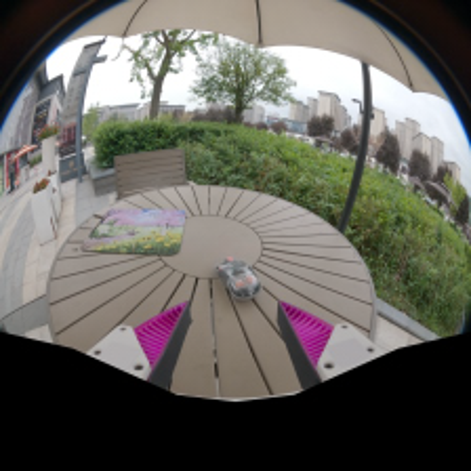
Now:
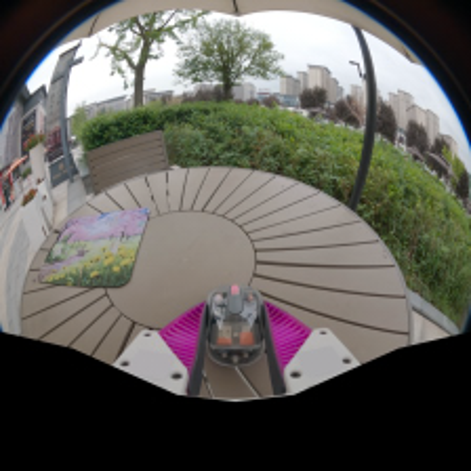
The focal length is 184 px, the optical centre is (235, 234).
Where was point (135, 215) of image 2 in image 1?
[175, 213]
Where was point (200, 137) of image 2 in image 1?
[211, 158]
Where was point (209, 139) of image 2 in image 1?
[218, 161]
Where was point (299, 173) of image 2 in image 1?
[299, 199]
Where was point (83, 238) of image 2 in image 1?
[130, 223]
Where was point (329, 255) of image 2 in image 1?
[310, 250]
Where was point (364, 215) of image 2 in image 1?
[354, 240]
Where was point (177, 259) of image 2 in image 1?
[212, 243]
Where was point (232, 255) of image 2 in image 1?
[248, 243]
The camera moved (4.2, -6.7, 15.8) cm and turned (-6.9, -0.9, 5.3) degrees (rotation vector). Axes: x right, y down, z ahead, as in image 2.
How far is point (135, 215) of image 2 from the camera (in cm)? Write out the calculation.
In image 1: (175, 213)
Lens distortion: too large to triangulate
Depth ≈ 36.2 cm
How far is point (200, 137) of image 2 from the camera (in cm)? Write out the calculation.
In image 1: (211, 158)
Lens distortion: too large to triangulate
Depth ≈ 227.0 cm
